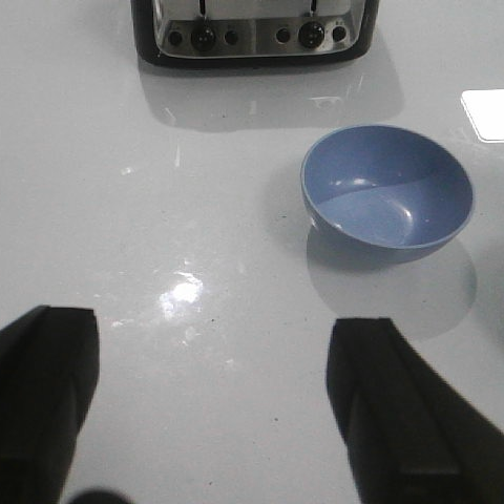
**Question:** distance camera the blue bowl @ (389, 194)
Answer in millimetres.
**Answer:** 469

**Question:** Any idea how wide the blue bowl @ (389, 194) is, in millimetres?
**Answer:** 133

